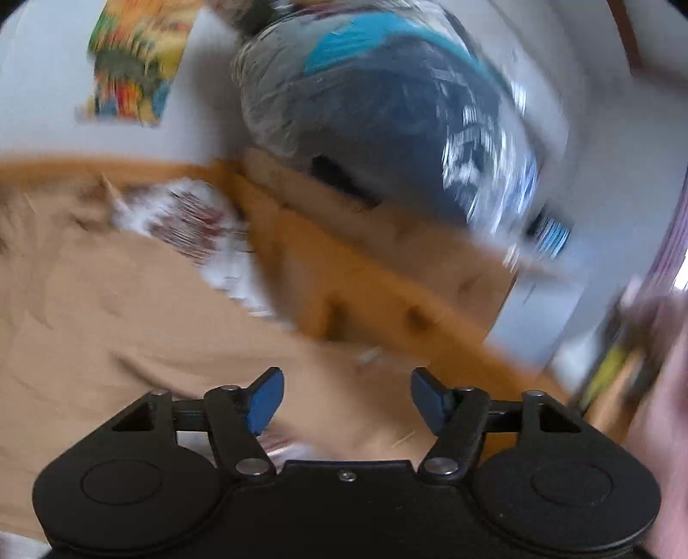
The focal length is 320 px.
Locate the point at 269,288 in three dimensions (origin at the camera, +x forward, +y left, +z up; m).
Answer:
(0.480, 0.119, 0.012)

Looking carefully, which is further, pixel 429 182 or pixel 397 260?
pixel 397 260

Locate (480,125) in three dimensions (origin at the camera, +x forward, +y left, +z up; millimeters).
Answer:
(269, -133, 171)

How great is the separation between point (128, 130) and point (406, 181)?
2.423ft

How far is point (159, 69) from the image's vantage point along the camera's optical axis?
1.781 feet

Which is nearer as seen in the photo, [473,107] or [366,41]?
[473,107]

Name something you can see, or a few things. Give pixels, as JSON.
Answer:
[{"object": "clear plastic bag", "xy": [387, 128]}]

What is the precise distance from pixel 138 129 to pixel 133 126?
0.017 m

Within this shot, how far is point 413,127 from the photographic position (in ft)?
0.885

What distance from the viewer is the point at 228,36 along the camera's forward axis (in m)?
0.583

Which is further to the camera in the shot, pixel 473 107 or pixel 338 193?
pixel 338 193

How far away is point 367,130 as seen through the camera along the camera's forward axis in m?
0.297

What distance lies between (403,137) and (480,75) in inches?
6.87

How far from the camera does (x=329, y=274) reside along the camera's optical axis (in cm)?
39.6

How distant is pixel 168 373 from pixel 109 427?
0.239 metres

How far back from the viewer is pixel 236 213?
0.611 m

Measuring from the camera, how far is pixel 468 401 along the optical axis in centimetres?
8.3

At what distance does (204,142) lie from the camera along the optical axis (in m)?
0.714
